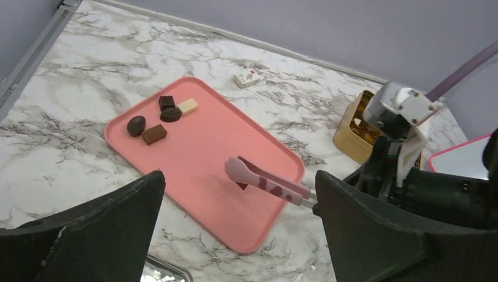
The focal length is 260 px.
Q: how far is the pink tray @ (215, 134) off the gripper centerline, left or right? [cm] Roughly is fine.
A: 6 to the left
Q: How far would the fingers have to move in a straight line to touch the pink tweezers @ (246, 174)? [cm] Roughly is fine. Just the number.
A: 21
